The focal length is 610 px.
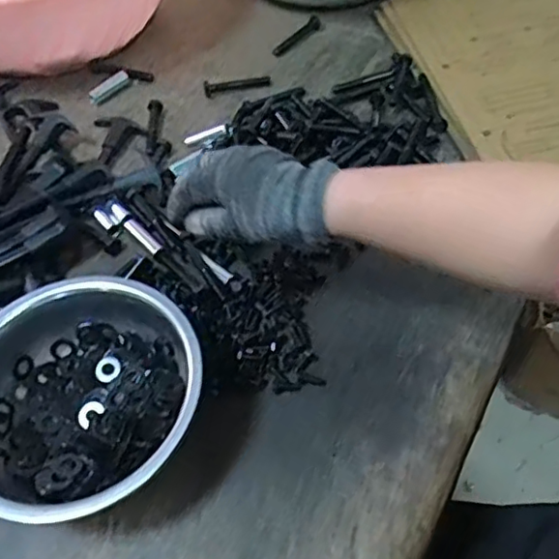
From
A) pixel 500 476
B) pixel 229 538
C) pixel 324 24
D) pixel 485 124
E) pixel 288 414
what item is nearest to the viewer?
pixel 229 538

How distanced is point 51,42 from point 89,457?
1.511 ft

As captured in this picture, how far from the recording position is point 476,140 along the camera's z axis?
616 mm

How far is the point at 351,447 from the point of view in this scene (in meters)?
0.448

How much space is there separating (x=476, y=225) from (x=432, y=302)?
0.164 m

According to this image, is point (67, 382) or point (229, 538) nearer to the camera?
point (229, 538)

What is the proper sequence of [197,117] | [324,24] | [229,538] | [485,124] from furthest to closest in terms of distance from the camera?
[324,24] > [197,117] > [485,124] > [229,538]

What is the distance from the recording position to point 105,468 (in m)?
0.438

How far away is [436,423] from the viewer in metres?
0.447

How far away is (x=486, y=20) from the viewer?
72.9 centimetres

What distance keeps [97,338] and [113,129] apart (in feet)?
0.862

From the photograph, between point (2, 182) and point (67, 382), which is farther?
point (2, 182)

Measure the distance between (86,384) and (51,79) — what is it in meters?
0.431

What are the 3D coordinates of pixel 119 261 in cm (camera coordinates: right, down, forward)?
(-14.6, -1.6, 57.6)

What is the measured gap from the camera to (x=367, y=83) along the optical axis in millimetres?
714

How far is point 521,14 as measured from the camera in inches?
28.79

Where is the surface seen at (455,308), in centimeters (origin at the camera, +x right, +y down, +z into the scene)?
(15.1, 2.5, 51.3)

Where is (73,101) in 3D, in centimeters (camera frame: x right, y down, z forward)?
(-23.5, -20.5, 73.6)

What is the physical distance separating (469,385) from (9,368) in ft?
1.169

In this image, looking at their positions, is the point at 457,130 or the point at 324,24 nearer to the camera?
the point at 457,130

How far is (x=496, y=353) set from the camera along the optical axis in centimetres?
47.9

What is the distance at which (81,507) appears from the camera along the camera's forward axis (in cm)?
38.8

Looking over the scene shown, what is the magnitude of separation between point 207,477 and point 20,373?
16.9 cm
